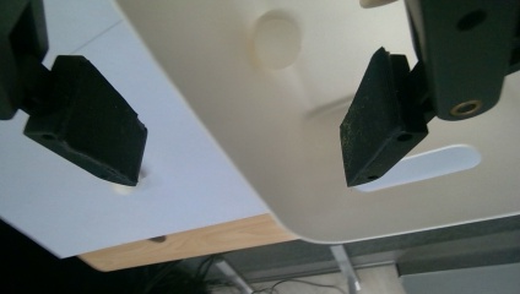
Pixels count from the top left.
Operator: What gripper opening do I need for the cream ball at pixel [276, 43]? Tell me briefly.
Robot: 44 mm
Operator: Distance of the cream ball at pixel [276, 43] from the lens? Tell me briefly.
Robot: About 246 mm.
